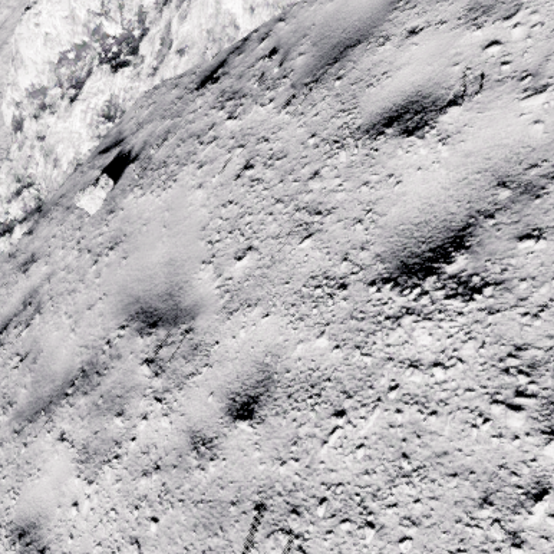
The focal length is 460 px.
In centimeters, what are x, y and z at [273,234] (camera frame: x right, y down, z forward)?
(-1, -29, 327)

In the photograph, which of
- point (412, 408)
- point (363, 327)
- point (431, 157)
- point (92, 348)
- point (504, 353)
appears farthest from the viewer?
point (92, 348)

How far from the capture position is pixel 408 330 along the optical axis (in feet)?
7.33

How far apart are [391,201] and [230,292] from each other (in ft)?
4.29

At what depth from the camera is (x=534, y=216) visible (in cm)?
205

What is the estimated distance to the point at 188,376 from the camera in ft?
10.5

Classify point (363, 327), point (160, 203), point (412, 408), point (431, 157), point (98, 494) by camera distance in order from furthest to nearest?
point (160, 203)
point (98, 494)
point (431, 157)
point (363, 327)
point (412, 408)

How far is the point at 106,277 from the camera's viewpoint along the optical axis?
15.5 ft

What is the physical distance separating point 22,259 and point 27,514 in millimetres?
4313

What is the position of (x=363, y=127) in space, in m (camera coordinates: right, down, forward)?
(0.60, -1.01, 3.12)

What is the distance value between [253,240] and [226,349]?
0.83 metres

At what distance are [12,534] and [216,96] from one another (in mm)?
4390

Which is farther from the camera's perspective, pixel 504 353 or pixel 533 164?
pixel 533 164

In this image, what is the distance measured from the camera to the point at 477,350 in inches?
77.2

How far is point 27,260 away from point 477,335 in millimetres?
6570

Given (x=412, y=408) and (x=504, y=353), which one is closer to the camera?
(x=504, y=353)

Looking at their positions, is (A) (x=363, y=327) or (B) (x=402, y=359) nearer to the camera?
(B) (x=402, y=359)

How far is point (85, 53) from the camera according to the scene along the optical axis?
816 cm

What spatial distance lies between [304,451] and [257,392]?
52cm

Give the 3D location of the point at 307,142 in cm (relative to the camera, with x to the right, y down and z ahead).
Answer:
(25, -99, 346)

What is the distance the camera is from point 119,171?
6.00 m

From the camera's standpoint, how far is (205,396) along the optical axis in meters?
3.01

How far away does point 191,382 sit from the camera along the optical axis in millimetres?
3170
